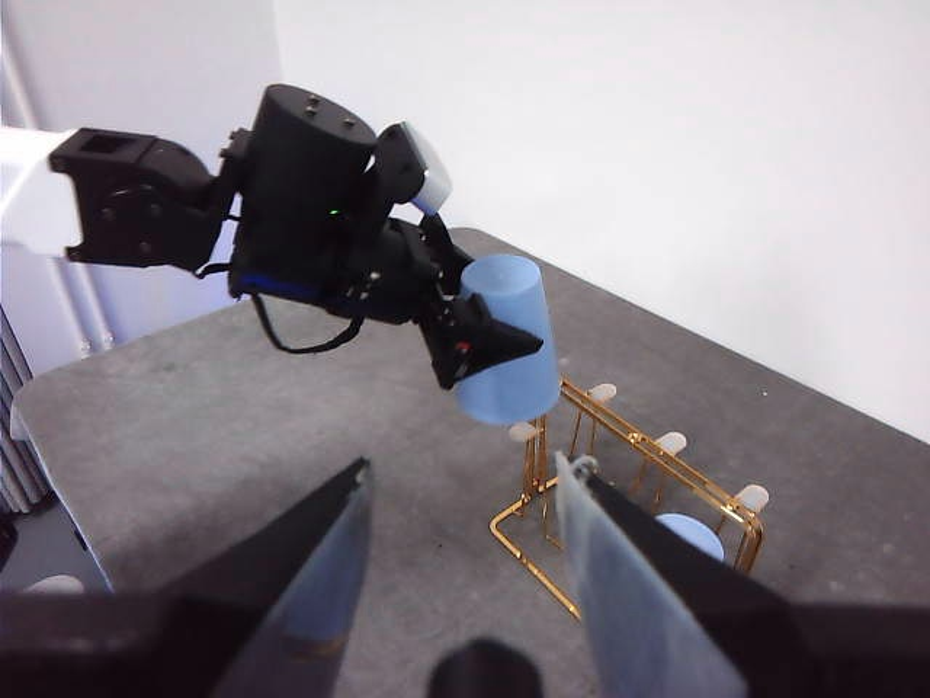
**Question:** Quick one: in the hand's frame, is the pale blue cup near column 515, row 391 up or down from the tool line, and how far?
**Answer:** down by 11.5 cm

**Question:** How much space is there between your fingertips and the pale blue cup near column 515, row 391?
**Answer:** 30.6 cm

